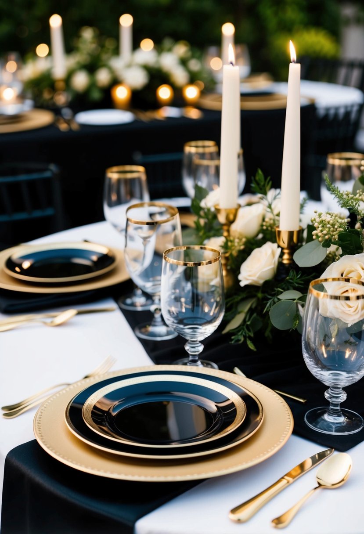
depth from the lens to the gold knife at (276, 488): 1.14 metres
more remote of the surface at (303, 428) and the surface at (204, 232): the surface at (204, 232)
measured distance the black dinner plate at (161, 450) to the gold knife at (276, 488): 0.14 metres
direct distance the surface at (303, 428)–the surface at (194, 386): 0.15 metres
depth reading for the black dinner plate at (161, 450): 1.15 metres
